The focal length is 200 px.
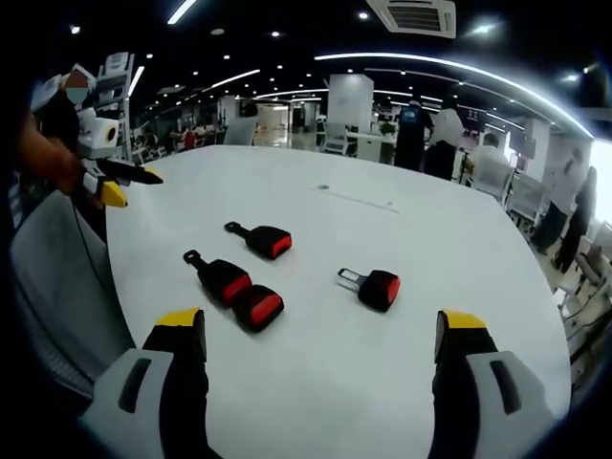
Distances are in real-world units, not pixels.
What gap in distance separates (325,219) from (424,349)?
352 millimetres

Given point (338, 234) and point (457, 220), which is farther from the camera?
point (457, 220)

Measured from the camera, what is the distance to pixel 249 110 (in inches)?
227.41

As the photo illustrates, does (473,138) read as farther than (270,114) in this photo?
No

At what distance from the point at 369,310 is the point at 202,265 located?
27.2 cm

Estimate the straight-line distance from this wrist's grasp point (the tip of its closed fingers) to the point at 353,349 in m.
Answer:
0.114

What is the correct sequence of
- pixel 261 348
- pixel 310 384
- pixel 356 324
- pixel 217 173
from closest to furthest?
pixel 310 384 < pixel 261 348 < pixel 356 324 < pixel 217 173

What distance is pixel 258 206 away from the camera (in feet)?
1.749

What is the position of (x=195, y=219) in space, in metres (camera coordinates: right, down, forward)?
(-0.295, -0.013, 0.452)

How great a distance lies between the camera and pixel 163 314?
20.6 cm

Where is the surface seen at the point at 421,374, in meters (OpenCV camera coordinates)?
(0.121, 0.167, 0.154)

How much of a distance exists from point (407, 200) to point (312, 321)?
54.1 cm

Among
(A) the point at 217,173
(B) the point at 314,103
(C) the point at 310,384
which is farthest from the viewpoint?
(B) the point at 314,103

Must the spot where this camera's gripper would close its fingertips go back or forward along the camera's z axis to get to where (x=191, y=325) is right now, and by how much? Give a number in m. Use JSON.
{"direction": "back", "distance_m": 0.049}

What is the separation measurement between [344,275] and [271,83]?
744.6cm

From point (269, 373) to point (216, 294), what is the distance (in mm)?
118

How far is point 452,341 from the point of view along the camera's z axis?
0.208 ft

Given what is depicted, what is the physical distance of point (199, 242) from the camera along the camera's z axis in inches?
14.44

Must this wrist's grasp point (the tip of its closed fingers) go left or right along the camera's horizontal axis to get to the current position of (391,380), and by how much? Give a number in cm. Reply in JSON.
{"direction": "right", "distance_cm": 8.0}

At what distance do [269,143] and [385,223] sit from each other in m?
5.430

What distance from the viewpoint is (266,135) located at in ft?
18.505

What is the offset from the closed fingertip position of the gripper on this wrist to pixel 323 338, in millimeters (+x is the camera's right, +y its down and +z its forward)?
(9, 71, 83)

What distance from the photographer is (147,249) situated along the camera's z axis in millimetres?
328

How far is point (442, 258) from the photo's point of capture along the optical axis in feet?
1.123

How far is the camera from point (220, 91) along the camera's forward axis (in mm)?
5308

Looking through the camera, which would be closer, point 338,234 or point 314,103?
point 338,234

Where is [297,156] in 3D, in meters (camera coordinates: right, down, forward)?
(-0.090, -0.429, 1.220)
